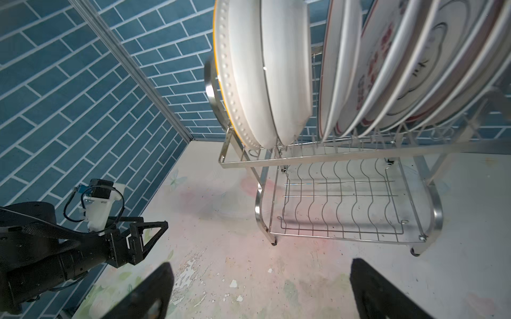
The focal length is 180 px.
the white plate at (284, 15) forward separation from the gripper tips along the gripper's axis = 0.159m
alignment offset from the gripper's centerline to the white plate at (284, 15) = 0.025m to the right, 0.133m up
